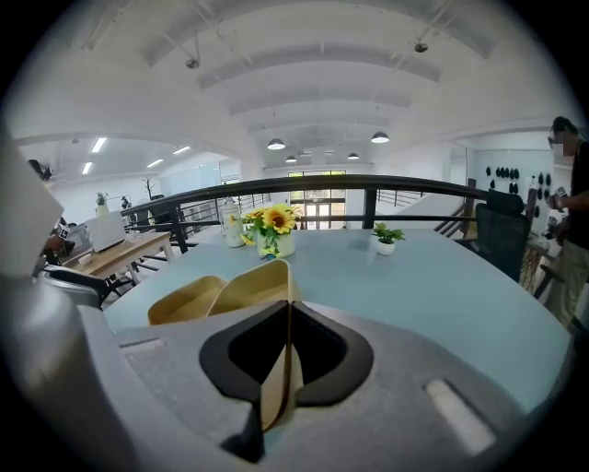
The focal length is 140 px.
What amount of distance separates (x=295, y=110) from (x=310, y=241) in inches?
183.94

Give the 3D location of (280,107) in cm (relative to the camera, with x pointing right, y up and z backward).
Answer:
(-30.2, 365.0, -323.5)

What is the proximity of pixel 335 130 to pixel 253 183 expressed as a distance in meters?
5.20

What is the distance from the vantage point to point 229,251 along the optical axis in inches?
20.06

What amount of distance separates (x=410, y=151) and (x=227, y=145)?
18.541ft

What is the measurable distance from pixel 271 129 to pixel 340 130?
8.046 feet

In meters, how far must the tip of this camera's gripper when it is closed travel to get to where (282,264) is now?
0.06

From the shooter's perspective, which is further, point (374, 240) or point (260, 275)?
point (374, 240)

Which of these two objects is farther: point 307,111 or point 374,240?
point 307,111

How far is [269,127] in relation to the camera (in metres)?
4.08

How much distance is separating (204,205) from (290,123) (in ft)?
12.40

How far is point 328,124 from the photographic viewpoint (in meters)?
3.96

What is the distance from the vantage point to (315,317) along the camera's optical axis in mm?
79

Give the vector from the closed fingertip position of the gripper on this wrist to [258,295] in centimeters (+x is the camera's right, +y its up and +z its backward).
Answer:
(-3.7, -3.0, -6.9)

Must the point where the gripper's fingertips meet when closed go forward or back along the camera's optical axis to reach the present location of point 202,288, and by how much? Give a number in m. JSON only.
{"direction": "forward", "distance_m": 0.172}

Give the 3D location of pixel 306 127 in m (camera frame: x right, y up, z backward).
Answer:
(0.565, 3.689, -4.184)

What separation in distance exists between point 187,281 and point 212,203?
13.510 ft

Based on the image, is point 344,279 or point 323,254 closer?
point 344,279

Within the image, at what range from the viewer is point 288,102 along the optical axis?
3081mm

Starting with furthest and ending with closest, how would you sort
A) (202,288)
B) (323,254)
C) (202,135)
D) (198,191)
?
(202,135) > (198,191) > (323,254) > (202,288)

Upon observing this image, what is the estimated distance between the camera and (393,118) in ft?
10.16

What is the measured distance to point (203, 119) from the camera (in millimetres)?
2463

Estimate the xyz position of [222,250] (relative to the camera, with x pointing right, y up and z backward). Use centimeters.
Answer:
(-27.3, -6.6, -52.4)

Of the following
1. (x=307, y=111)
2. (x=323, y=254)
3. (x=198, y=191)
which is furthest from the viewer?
(x=307, y=111)

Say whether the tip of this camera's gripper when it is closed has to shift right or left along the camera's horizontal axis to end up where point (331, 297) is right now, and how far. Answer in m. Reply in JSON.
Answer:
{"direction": "right", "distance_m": 0.092}

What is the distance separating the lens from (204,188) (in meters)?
0.81

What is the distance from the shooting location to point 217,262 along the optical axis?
17.18 inches
